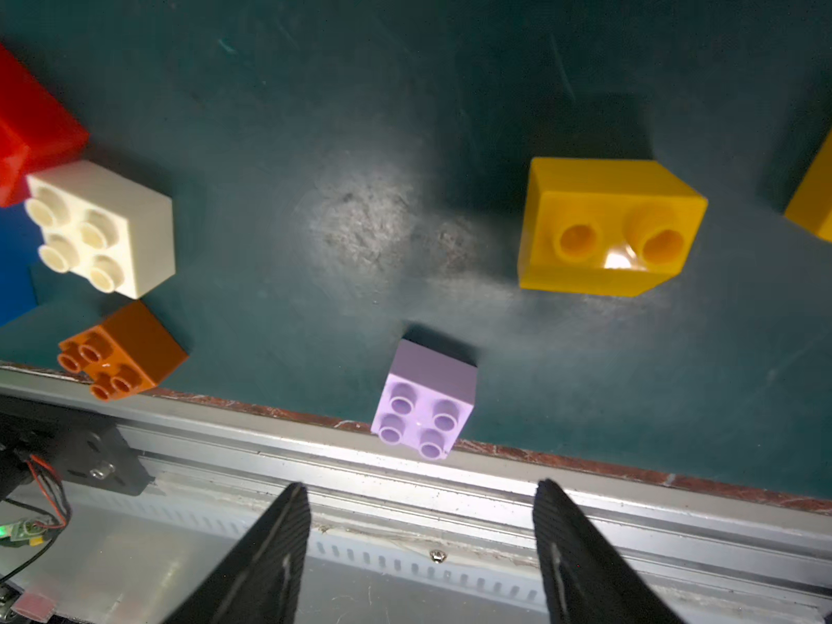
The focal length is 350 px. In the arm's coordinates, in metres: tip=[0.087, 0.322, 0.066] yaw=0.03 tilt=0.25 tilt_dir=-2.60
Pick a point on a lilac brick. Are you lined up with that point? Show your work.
Lilac brick: at (426, 399)
Spot straight below the gripper: (435, 404)
Gap right in the picture ≈ -0.003 m
Gap up in the picture ≈ 0.001 m
Picture right, in the arm's axes = (cos(yaw), sin(yaw)) = (cos(0.03), sin(0.03)) = (1.000, 0.030)
Picture up, in the arm's axes = (-sin(yaw), cos(yaw)) = (-0.030, 1.000)
Move = gap right · picture right + gap up · picture up = -0.003 · (1.000, 0.030) + 0.001 · (-0.030, 1.000) = (-0.003, 0.001) m
Target = tip + move = (0.087, 0.322) + (-0.003, 0.001) = (0.084, 0.323) m
Length of the move = √((-0.003)² + 0.001²) = 0.003 m
Lined up (within 0.02 m)? 0.003 < 0.02, so yes
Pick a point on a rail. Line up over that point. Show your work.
Rail: at (608, 518)
Spot straight below the gripper: (435, 404)
Gap right in the picture ≈ 0.087 m
Gap up in the picture ≈ -0.083 m
Picture right, in the arm's axes = (cos(yaw), sin(yaw)) = (cos(0.03), sin(0.03)) = (1.000, 0.030)
Picture up, in the arm's axes = (-sin(yaw), cos(yaw)) = (-0.030, 1.000)
Move = gap right · picture right + gap up · picture up = 0.087 · (1.000, 0.030) + (-0.083) · (-0.030, 1.000) = (0.089, -0.080) m
Target = tip + move = (0.087, 0.322) + (0.089, -0.080) = (0.176, 0.242) m
Length of the move = √(0.089² + (-0.080)²) = 0.120 m
Lined up before moving (within 0.02 m)? 0.120 ≥ 0.02, so no
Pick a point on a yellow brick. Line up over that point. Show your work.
Yellow brick: at (608, 227)
Spot straight below the gripper: (435, 404)
Gap right in the picture ≈ 0.036 m
Gap up in the picture ≈ 0.066 m
Picture right, in the arm's axes = (cos(yaw), sin(yaw)) = (cos(0.03), sin(0.03)) = (1.000, 0.030)
Picture up, in the arm's axes = (-sin(yaw), cos(yaw)) = (-0.030, 1.000)
Move = gap right · picture right + gap up · picture up = 0.036 · (1.000, 0.030) + 0.066 · (-0.030, 1.000) = (0.034, 0.067) m
Target = tip + move = (0.087, 0.322) + (0.034, 0.067) = (0.121, 0.389) m
Length of the move = √(0.034² + 0.067²) = 0.075 m
Lined up before moving (within 0.02 m)? 0.075 ≥ 0.02, so no
